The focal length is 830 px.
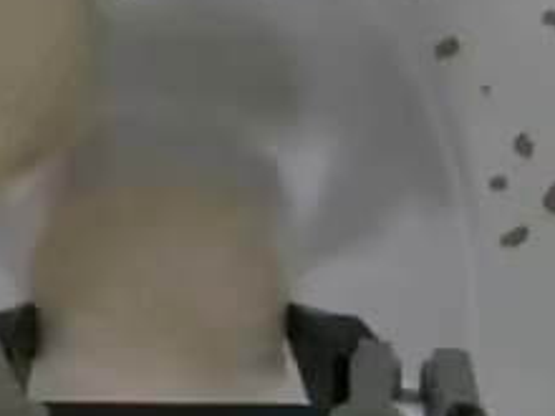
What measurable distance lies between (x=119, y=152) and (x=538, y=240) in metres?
0.137

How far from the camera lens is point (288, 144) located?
0.248m

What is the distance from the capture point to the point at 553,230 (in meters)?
0.284

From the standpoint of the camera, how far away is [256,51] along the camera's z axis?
239 millimetres

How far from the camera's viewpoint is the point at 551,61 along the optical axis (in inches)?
10.95

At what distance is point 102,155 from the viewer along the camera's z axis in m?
0.238

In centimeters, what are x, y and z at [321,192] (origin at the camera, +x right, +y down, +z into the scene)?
(1.2, -0.5, 25.2)

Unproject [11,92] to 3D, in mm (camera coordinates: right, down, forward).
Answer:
(-71, -30, 210)

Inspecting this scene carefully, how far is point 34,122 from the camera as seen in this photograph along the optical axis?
215 mm

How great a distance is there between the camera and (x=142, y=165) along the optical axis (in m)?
0.240

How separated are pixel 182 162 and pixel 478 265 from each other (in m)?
0.100

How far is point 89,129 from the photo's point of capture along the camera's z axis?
236 millimetres

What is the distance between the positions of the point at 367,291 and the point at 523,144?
70mm

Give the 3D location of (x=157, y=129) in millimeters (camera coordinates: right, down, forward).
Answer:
(-36, -23, 241)

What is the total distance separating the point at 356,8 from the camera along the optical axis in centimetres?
24.3
